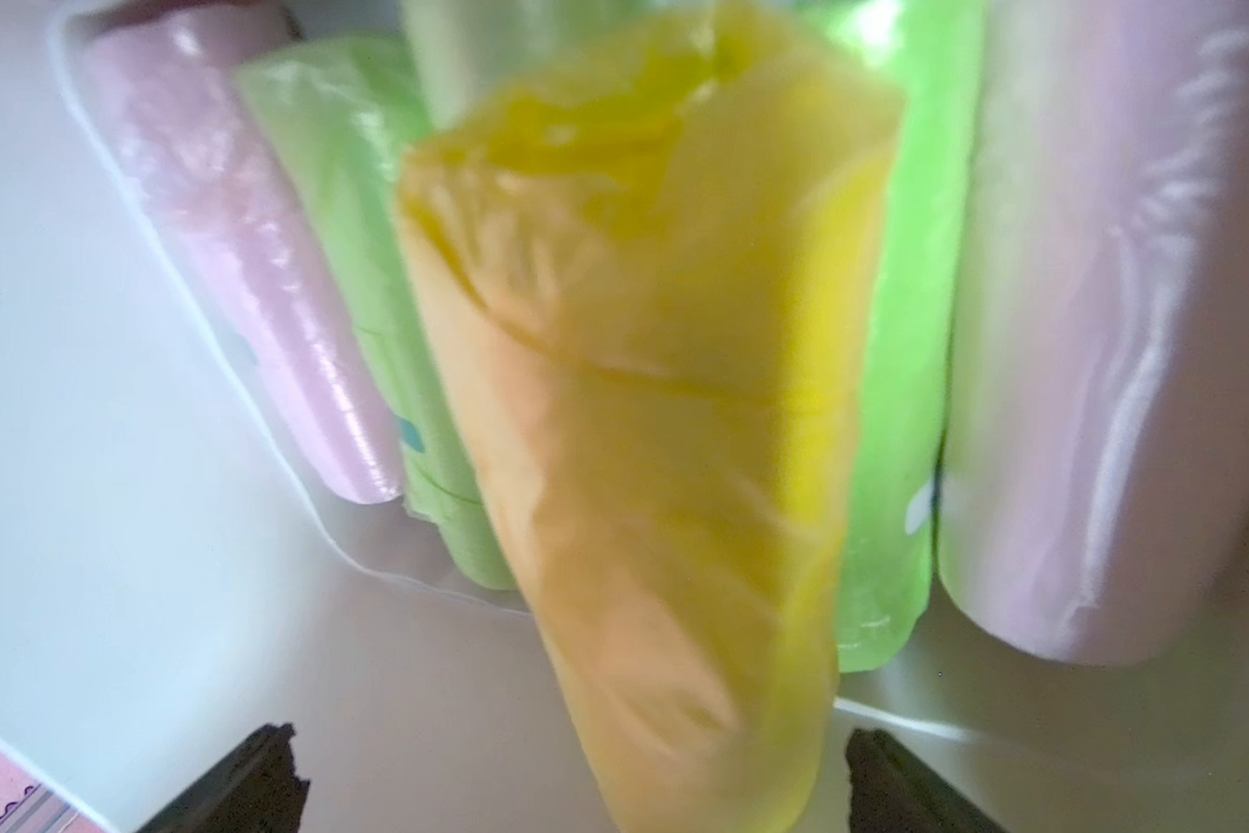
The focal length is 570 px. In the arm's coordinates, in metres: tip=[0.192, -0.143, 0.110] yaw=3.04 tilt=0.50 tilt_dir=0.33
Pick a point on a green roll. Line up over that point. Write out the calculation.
Green roll: at (332, 95)
Where the gripper would land: (689, 509)
Gap right in the image ≈ -0.080 m
Gap up in the image ≈ 0.078 m
Image right, in the arm's axes = (cos(yaw), sin(yaw)) = (cos(3.04), sin(3.04)) = (-0.995, 0.101)
Image up, in the arm's axes = (-sin(yaw), cos(yaw)) = (-0.101, -0.995)
Move = gap right × image right + gap up × image up = -0.080 × (-0.995, 0.101) + 0.078 × (-0.101, -0.995) = (0.072, -0.086) m
New position = tip + move = (0.192, -0.143) + (0.072, -0.086) = (0.264, -0.229) m
Distance to move = √(0.072² + (-0.086)²) = 0.112 m
Lined up before the move (within 0.02 m)? 0.112 ≥ 0.02, so no
